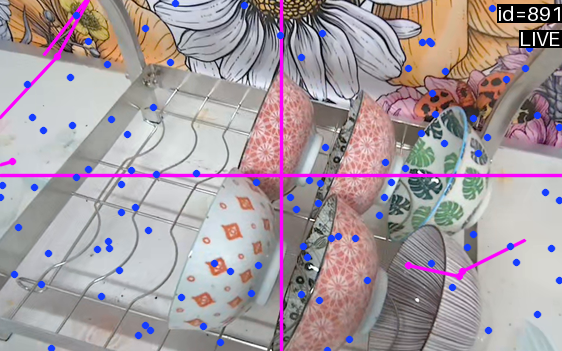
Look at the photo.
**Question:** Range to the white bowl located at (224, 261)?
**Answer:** 25.1 cm

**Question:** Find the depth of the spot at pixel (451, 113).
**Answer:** 34.4 cm

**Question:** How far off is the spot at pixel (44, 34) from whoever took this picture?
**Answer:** 64.3 cm

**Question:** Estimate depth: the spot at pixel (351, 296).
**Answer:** 23.8 cm

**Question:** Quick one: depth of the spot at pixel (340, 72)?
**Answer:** 54.3 cm

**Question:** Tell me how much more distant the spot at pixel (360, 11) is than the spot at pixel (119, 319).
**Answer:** 12.1 cm

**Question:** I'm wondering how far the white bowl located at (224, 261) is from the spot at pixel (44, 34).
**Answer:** 54.5 cm

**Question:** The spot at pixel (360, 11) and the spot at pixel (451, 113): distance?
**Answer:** 19.4 cm

